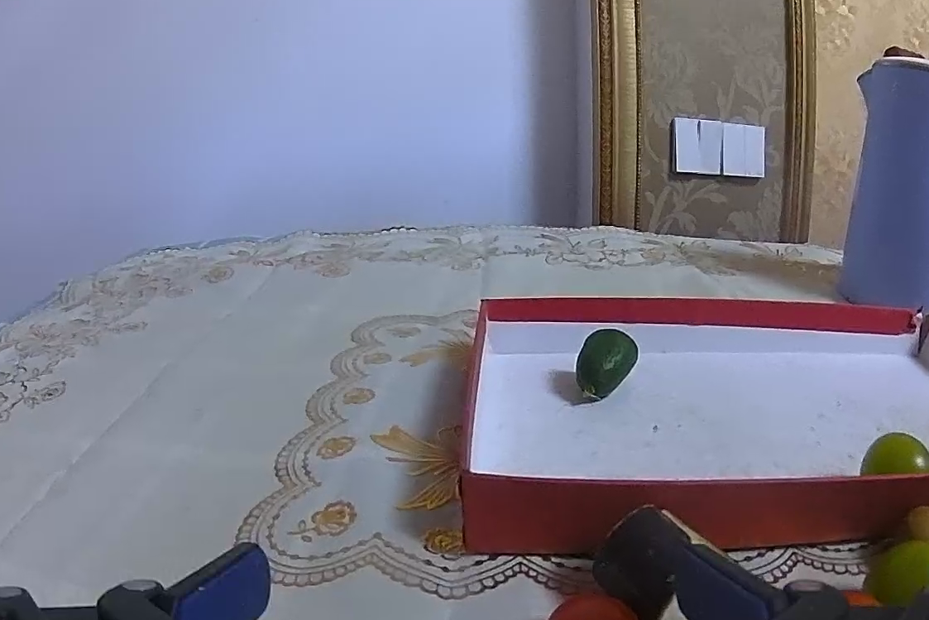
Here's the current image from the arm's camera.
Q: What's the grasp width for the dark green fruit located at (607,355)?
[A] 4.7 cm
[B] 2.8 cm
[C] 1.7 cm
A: [B]
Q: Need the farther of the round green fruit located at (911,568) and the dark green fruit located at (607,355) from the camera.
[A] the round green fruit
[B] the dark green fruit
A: [B]
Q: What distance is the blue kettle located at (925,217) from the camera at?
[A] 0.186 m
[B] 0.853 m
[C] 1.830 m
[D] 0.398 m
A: [D]
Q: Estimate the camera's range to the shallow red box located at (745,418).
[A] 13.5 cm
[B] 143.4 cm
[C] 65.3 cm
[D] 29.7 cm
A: [D]
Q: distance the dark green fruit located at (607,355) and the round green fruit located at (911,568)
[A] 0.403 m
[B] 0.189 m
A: [B]
